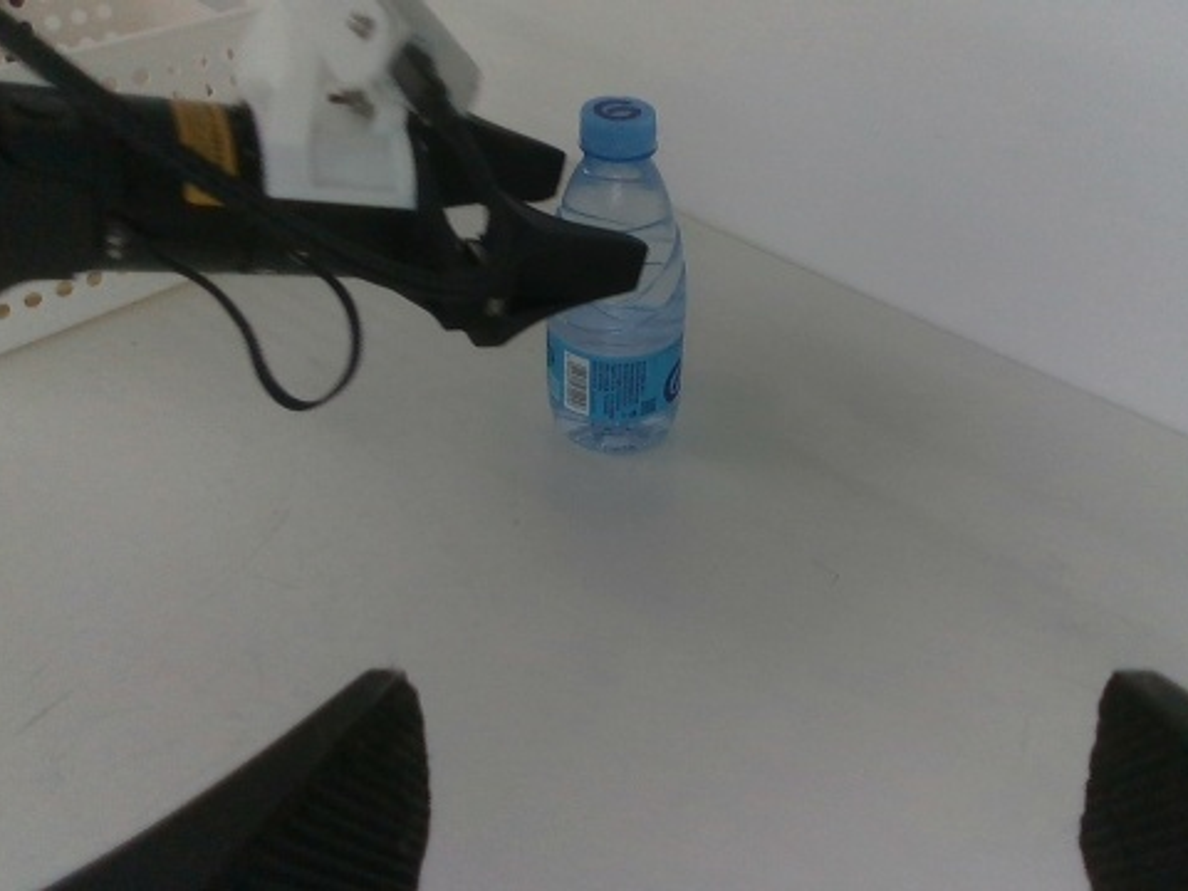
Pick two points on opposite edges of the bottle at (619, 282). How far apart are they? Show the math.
Actual size ≈ 16.5 cm
Edge pixels: (607, 452), (632, 101)
Apparent size = √((632 - 607)² + (452 - 101)²) = 352 px
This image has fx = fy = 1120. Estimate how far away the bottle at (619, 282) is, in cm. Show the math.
Depth = focal length × actual size / apparent size = 1120 × 16.5 / 352 = 52.5 cm
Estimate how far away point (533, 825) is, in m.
0.393
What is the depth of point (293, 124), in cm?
34.7
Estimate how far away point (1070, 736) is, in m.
0.441
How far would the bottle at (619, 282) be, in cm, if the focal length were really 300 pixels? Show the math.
Depth = focal length × actual size / apparent size = 300 × 16.5 / 352 = 14.1 cm
